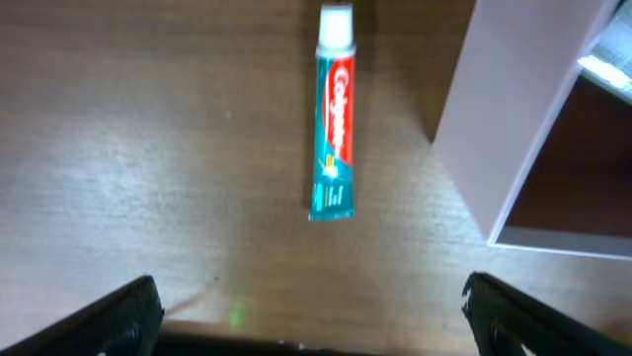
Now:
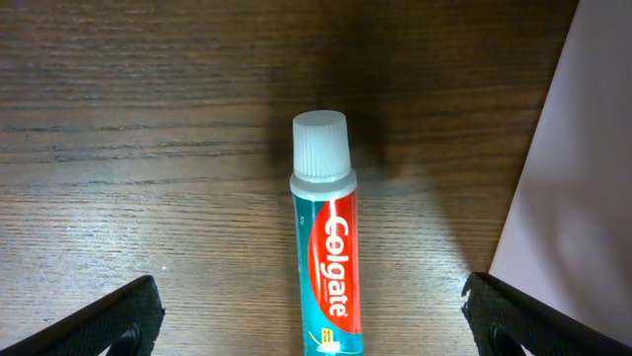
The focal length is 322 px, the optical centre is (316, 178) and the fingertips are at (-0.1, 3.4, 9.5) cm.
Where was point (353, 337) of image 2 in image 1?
[346, 167]
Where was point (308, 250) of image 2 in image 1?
[323, 92]
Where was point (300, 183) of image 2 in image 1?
[322, 47]
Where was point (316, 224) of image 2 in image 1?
[329, 75]
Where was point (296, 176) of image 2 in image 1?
[320, 43]
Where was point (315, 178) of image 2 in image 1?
[331, 44]
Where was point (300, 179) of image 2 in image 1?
[322, 44]
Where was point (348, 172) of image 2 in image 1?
[350, 43]
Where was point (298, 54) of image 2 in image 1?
out of view
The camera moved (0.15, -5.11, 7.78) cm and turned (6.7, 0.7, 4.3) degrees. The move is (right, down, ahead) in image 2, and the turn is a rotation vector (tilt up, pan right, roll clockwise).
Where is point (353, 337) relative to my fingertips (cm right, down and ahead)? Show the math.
In image 1: (346, 167)
Lens distortion: small
Corrected for the turn = (346, 167) rotated by (-6.7, -0.7, -4.3) degrees = (343, 203)
Disparity in y = 203 - 337 = -134 px
Pixels from centre = 203 - 178 = 25 px
Depth = (focal length × move down - pixels from centre × move ahead) / disparity = (322 × (-5.11) - 25 × 7.78) / (-134) = (-1645.42 - 194.5) / (-134) = -1839.92 / (-134) = 13.7 cm
Right of the camera = (x - centre x) × depth / focal length = (353 - 316) × 13.7 / 322 = 1.6 cm
Down from the camera = (y - centre y) × depth / focal length = (337 - 178) × 13.7 / 322 = 6.8 cm
Offset = (right, down, depth) - fingertips = (1.6, 6.8, 13.7) - (-0.1, 3.4, 9.5) = (1.7, 3.4, 4.2) cm
Would the fingertips close on that exact spot? no
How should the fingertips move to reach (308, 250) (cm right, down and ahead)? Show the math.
In image 1: (323, 92)
Lens distortion: small
Corrected for the turn = (323, 92) rotated by (-6.7, -0.7, -4.3) degrees = (314, 131)
Disparity in y = 131 - 250 = -119 px
Pixels from centre = 131 - 178 = -47 px
Depth = (focal length × move down - pixels from centre × move ahead) / disparity = (322 × (-5.11) - (-47) × 7.78) / (-119) = (-1645.42 - (-365.66)) / (-119) = -1279.76 / (-119) = 10.8 cm
Right of the camera = (x - centre x) × depth / focal length = (308 - 316) × 10.8 / 322 = -0.3 cm
Down from the camera = (y - centre y) × depth / focal length = (250 - 178) × 10.8 / 322 = 2.4 cm
Offset = (right, down, depth) - fingertips = (-0.3, 2.4, 10.8) - (-0.1, 3.4, 9.5) = (-0.2, -1.0, 1.3) cm
Would the fingertips close on that exact spot? no
